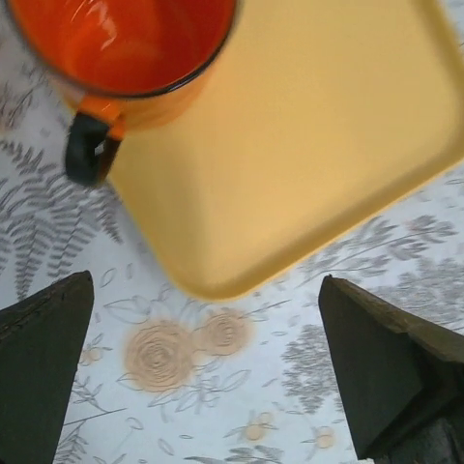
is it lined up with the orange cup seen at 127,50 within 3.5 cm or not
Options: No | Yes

No

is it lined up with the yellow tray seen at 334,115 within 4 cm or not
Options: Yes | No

No

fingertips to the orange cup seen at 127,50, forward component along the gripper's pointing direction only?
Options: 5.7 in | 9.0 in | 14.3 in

5.7 in

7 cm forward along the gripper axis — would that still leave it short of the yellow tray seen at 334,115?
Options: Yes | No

Yes

